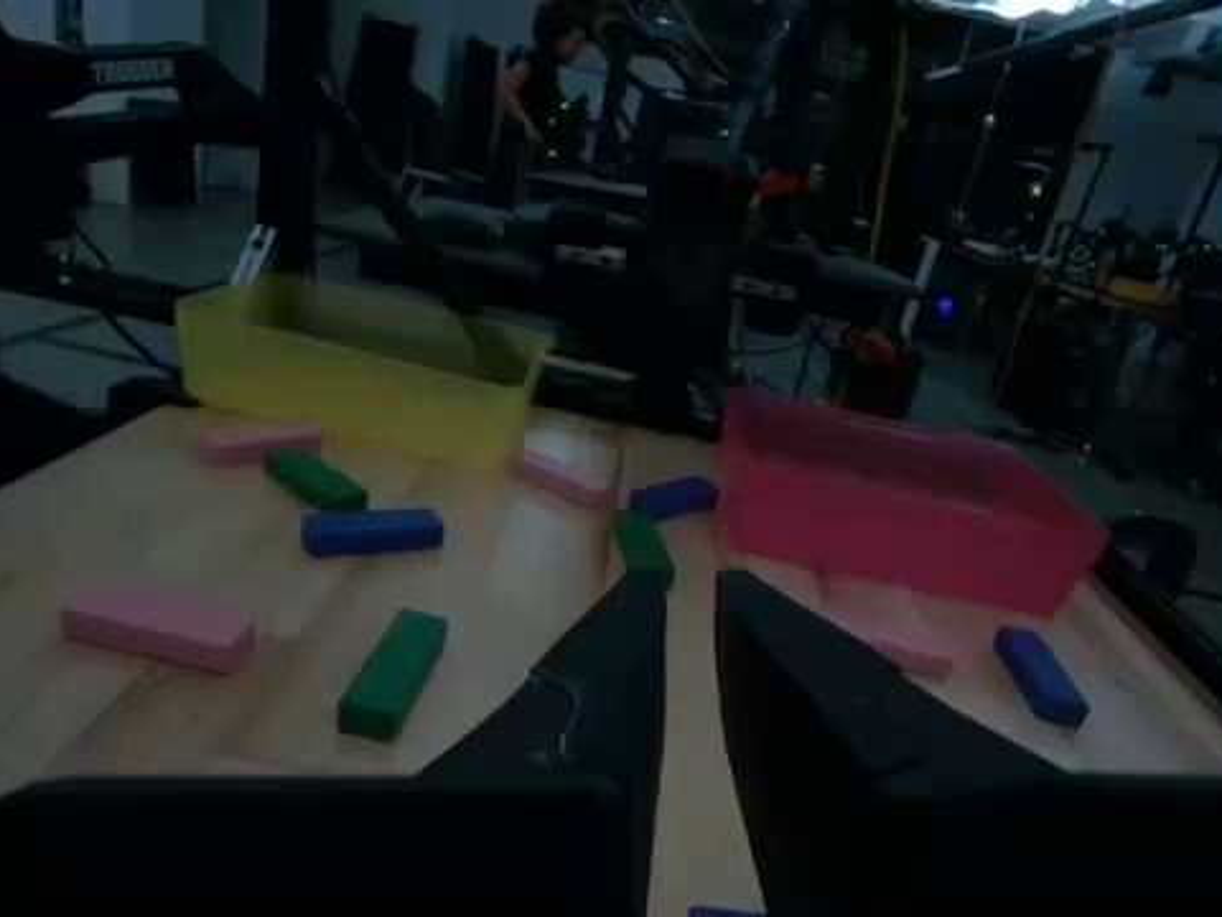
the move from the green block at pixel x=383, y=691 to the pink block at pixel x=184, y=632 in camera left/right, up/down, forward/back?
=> Left by 86 mm, then up by 22 mm, then forward by 9 mm
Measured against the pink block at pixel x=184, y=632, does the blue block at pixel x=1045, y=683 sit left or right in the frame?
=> Right
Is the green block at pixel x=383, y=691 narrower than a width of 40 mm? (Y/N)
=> Y
